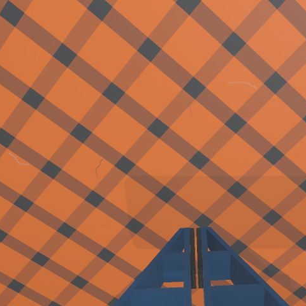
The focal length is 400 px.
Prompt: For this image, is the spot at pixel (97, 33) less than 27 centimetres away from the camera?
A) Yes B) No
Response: A

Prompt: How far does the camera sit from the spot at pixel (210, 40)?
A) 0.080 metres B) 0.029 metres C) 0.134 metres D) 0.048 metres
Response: C

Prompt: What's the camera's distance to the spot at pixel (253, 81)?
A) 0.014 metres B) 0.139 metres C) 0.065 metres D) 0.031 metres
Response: B

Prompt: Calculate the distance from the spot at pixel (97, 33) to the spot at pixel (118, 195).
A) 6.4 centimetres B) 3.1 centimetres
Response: A

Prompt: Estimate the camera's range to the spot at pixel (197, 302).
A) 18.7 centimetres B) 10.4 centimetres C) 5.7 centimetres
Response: A

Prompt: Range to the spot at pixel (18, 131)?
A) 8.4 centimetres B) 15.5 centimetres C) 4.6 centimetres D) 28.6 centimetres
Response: B

